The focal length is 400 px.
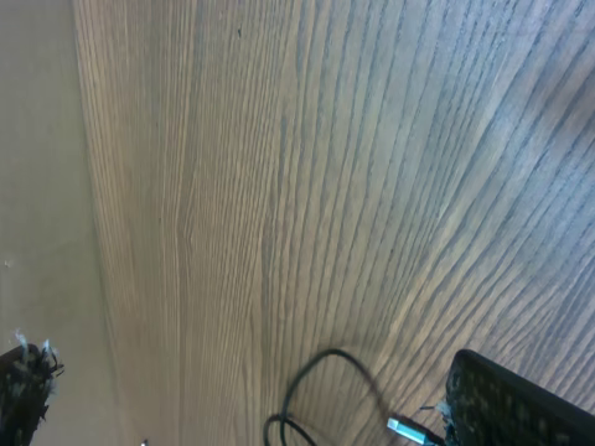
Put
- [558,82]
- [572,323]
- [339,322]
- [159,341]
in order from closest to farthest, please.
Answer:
1. [558,82]
2. [572,323]
3. [339,322]
4. [159,341]

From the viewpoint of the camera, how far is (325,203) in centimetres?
28.8

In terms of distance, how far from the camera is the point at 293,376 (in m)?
0.378

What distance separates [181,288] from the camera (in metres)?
0.431

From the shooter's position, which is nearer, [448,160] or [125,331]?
[448,160]

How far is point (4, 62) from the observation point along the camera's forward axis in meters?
0.334

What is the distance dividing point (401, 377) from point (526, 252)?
0.135 m

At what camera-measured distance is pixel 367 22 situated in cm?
22.8

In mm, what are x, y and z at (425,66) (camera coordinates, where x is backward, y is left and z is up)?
(-221, -68, 84)

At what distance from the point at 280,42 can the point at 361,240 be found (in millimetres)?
142

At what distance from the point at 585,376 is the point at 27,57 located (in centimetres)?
48.8

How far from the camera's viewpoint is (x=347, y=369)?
1.103 ft

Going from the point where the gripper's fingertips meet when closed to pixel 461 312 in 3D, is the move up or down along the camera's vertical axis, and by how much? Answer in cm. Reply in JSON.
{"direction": "down", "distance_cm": 2.2}

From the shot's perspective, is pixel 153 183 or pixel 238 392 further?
pixel 238 392

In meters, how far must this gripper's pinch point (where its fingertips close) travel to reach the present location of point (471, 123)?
0.183

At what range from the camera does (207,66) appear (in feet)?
0.980

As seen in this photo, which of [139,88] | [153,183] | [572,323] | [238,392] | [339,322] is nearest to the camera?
[572,323]

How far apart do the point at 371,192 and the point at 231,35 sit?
0.482 ft

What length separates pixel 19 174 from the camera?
15.22 inches

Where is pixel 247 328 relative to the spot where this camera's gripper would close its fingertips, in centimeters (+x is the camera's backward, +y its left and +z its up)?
(-29.6, 3.9, -6.9)

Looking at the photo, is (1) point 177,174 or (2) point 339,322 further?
(1) point 177,174

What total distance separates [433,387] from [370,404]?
64 mm

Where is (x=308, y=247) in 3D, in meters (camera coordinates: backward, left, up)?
(-0.311, -0.007, -0.018)

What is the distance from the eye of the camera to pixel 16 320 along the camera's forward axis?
0.456 m

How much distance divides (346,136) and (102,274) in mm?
421

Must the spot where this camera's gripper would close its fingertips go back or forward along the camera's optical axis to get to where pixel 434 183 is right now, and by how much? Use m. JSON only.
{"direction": "forward", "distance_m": 0.148}

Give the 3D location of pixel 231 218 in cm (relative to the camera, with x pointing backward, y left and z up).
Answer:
(-34.7, 5.8, 0.4)
